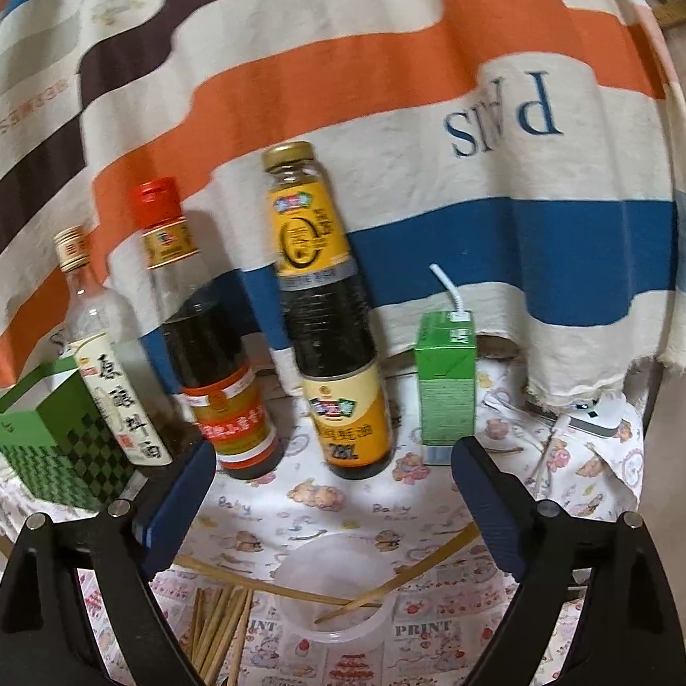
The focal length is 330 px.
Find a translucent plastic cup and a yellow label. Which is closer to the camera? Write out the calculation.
Translucent plastic cup: at (338, 565), depth ≈ 24.8 cm
Yellow label: at (308, 232), depth ≈ 18.0 cm
Comparison: 18.0 < 24.8
Closer to the camera: yellow label
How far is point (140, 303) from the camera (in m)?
0.24
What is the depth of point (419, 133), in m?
0.19
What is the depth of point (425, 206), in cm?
21.3
